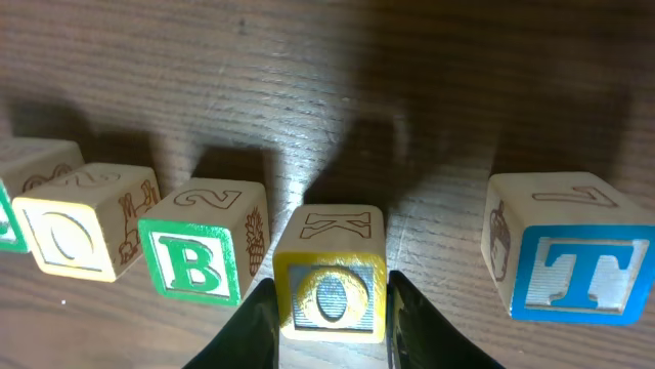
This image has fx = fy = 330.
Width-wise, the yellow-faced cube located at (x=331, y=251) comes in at 30mm.
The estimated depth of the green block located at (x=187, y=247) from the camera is 98mm.
